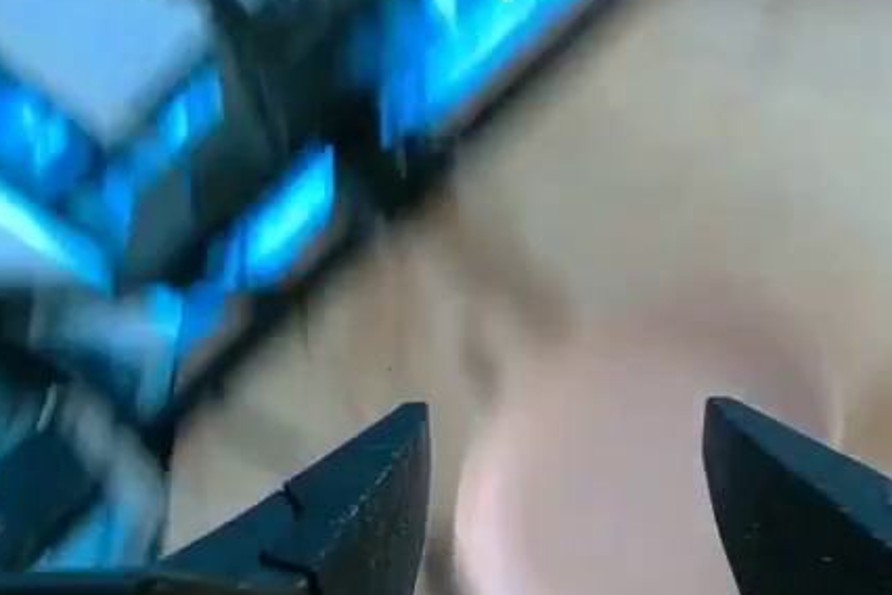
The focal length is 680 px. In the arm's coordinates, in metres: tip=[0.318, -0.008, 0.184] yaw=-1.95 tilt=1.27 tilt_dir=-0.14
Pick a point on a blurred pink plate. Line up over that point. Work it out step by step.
Blurred pink plate: at (618, 533)
Where the gripper would land: below the picture
Error right in the picture ≈ -0.092 m
Error up in the picture ≈ 0.101 m
Picture right, in the arm's axes = (cos(yaw), sin(yaw)) = (cos(-1.95), sin(-1.95)) = (-0.370, -0.929)
Picture up, in the arm's axes = (-sin(yaw), cos(yaw)) = (0.929, -0.370)
Move = error right × picture right + error up × picture up = -0.092 × (-0.370, -0.929) + 0.101 × (0.929, -0.370) = (0.128, 0.048) m
New position = tip + move = (0.318, -0.008) + (0.128, 0.048) = (0.446, 0.040) m
Distance to move = √(0.128² + 0.048²) = 0.137 m
Lined up to begin with (within 0.02 m)? 0.137 ≥ 0.02, so no
